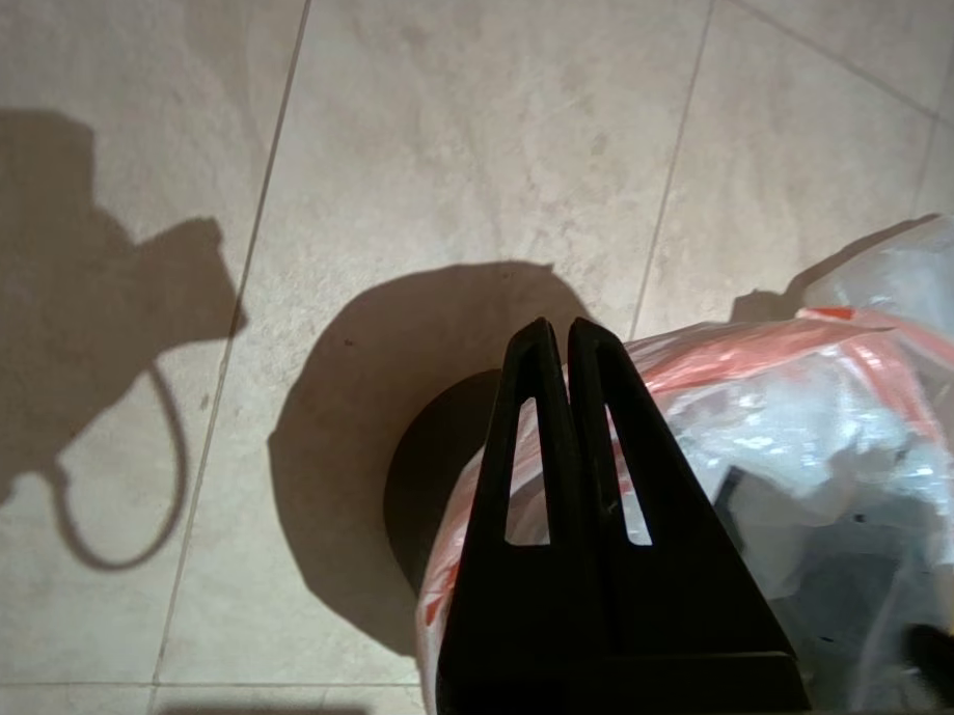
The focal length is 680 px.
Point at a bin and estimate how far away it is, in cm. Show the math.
Pixel: (419, 489)
Opposite edges: (392, 554), (469, 376)
Size in the image = sqrt((469 - 392)^2 + (554 - 376)^2) = 194 px
True size ≈ 14.6 cm
Distance from the camera = focal length * true size / size in the image = 680 * 14.6 / 194 = 51.2 cm
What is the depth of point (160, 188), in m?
0.42
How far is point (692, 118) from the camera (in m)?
0.56
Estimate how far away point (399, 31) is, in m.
0.47
